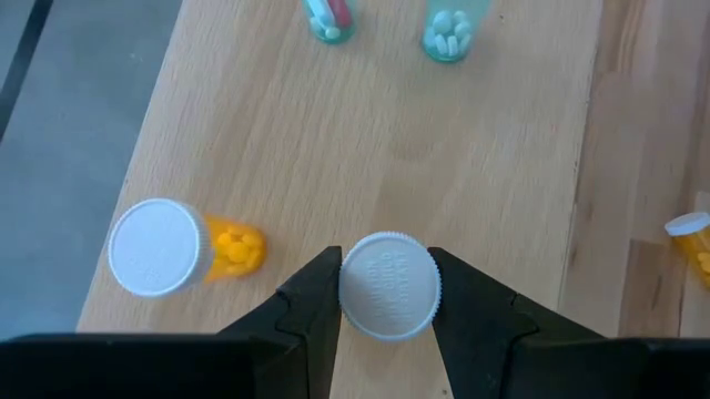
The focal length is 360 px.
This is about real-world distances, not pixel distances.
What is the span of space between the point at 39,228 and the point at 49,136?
12.05 inches

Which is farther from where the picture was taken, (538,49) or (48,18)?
(48,18)

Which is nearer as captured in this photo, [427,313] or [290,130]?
[427,313]

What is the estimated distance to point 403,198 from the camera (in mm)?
152

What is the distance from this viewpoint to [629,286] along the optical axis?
0.275 meters

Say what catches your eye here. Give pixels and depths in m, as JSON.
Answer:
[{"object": "orange bottle", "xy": [166, 246], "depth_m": 0.095}]

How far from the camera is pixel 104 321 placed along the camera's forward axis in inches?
6.08

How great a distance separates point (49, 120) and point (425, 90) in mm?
1499

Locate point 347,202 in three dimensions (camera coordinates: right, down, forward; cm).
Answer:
(-0.4, 0.0, 15.3)

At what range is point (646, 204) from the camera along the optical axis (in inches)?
11.10

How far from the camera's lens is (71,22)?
123.8 centimetres

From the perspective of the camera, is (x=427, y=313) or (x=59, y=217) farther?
(x=59, y=217)

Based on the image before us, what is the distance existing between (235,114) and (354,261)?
0.340 ft

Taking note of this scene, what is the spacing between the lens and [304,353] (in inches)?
2.14

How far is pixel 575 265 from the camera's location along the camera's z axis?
0.280 meters

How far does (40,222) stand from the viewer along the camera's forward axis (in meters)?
1.143

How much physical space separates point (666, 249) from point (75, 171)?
1.463m

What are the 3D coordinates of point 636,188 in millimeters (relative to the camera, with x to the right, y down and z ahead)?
(223, -11, 284)
